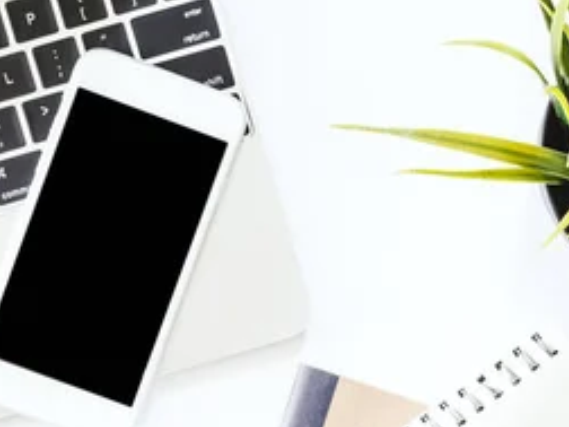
**Question:** I'm curious how wide the white smartphone at <107, 245> is. No need to be exact.
**Answer:** 67 mm.

**Question:** Roughly how long would you say the white smartphone at <107, 245> is? No need to be exact.
**Answer:** 140 mm.

**Question:** Find the depth of the white smartphone at <107, 245>. No need to be exact.
**Answer:** 724 mm.

**Question:** For the log: distance between the white smartphone at <107, 245> and the beige paper card at <394, 412>? No need to be exact.
**Answer:** 128 mm.

